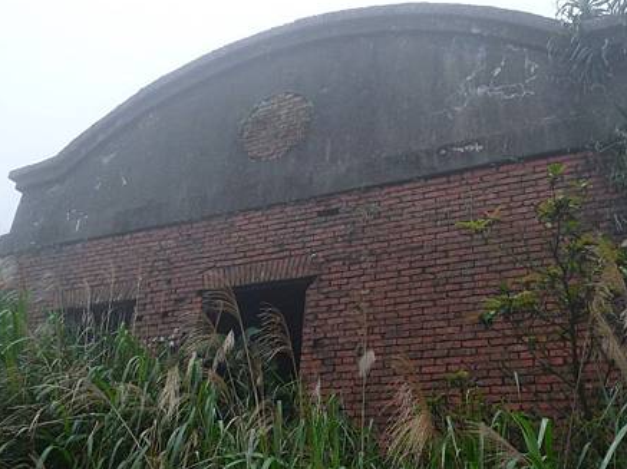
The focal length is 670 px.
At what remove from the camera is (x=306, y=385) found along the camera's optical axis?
17.6 feet

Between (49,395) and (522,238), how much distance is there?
3648 millimetres

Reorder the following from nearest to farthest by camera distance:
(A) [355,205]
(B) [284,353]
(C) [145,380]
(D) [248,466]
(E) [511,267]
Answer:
(D) [248,466] → (C) [145,380] → (E) [511,267] → (A) [355,205] → (B) [284,353]

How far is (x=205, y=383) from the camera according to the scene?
4.35m

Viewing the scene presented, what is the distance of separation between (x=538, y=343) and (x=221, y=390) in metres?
2.09

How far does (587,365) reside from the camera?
15.5 feet

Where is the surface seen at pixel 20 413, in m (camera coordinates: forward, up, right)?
(4.15, -1.06, -1.73)

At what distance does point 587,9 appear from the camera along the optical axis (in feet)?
20.0

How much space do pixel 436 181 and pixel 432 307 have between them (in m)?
1.22

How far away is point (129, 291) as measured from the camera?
771cm

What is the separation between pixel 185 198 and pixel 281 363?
2248mm

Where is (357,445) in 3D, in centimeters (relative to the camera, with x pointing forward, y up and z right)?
(399, -124, 26)

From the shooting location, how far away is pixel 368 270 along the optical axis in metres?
6.26

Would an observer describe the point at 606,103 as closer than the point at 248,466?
No

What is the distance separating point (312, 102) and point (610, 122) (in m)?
3.25

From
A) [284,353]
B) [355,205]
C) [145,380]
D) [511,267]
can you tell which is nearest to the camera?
[145,380]

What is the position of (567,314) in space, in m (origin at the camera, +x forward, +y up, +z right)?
(4.09, -0.50, 1.57)

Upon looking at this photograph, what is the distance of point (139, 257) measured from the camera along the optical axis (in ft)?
25.8

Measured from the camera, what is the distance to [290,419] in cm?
521

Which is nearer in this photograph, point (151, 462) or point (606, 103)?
point (151, 462)

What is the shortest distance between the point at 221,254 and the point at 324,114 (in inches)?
74.5

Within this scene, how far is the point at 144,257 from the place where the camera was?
25.7 feet

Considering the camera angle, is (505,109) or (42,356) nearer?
(42,356)
